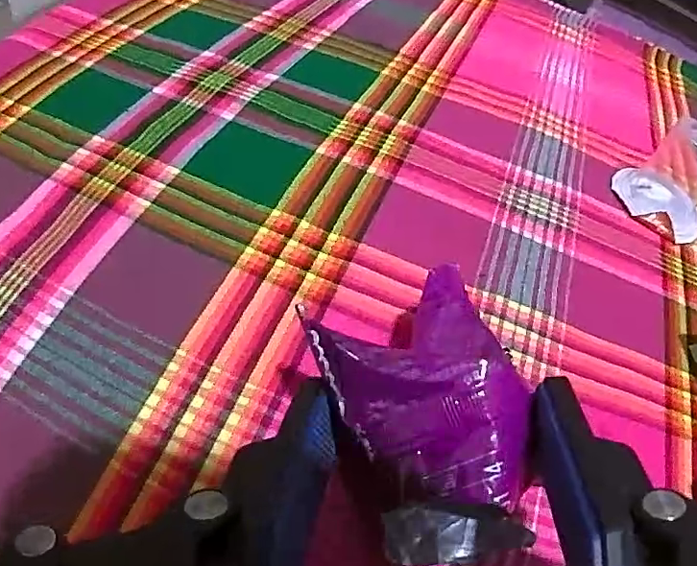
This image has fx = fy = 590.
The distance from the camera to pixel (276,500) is 85 millimetres.
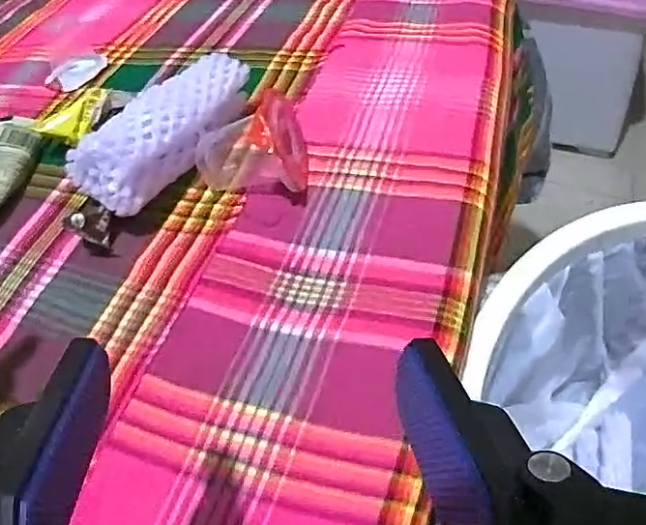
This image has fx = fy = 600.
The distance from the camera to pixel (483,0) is 378 millimetres.
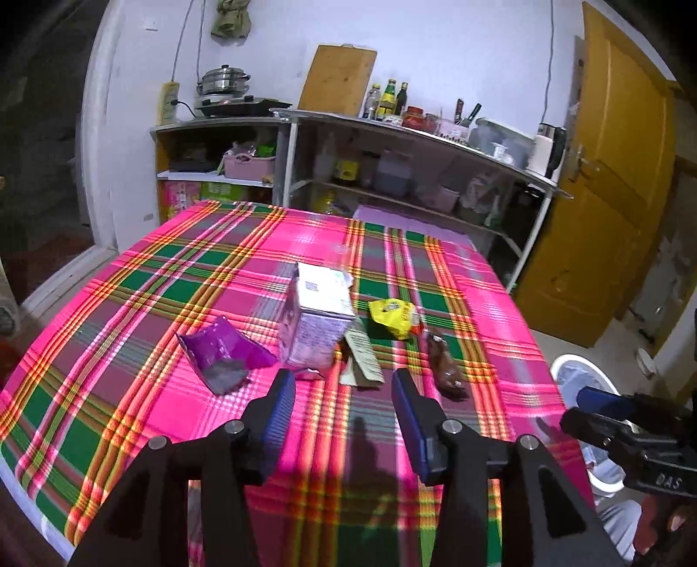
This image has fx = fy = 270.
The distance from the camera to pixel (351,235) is 432 millimetres.
